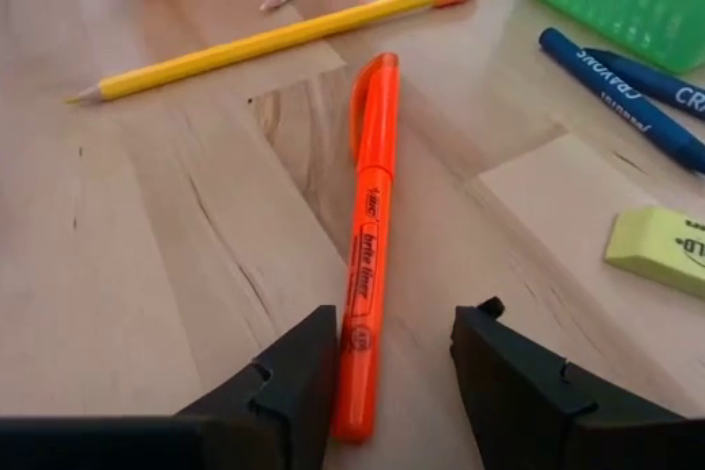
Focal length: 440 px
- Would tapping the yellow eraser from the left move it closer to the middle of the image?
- No.
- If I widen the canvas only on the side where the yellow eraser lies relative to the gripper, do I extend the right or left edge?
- Right.
